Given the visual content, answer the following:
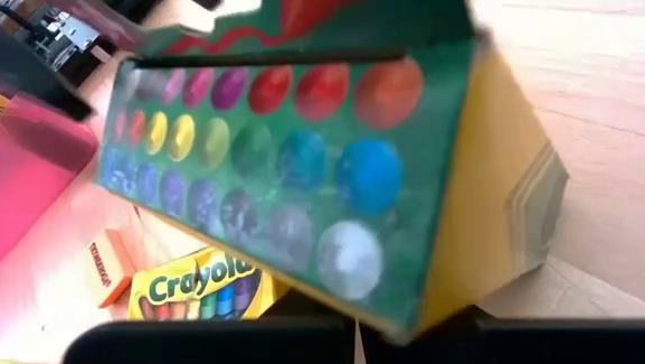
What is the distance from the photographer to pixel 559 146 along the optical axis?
0.395 feet

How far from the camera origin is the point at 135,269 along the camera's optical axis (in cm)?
20.2

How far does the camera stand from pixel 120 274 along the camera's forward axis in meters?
0.190

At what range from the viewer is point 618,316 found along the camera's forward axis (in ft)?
0.302

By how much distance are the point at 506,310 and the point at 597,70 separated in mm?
90

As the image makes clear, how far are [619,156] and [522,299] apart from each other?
0.053 meters

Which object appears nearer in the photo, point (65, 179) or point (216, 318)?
point (216, 318)

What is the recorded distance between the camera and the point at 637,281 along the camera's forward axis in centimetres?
9.4

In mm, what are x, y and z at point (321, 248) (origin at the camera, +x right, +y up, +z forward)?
(0, -11, 59)

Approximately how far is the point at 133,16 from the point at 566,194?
0.479 metres

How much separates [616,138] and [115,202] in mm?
275

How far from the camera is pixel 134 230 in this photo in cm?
22.2

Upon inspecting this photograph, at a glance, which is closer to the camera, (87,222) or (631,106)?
(631,106)

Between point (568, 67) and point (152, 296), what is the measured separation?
7.09 inches

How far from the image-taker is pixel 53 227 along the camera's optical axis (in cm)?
28.0

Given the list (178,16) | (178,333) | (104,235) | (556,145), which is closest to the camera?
(178,333)

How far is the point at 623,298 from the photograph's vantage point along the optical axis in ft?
0.307

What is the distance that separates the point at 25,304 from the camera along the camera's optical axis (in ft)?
0.801

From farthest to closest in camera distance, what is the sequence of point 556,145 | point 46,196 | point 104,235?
point 46,196
point 104,235
point 556,145

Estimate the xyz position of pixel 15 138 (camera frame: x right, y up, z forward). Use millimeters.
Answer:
(-228, 32, 266)

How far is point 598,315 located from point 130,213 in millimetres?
241

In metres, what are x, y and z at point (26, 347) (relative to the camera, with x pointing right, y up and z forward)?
(-0.180, -0.101, 0.218)

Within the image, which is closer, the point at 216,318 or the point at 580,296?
the point at 580,296
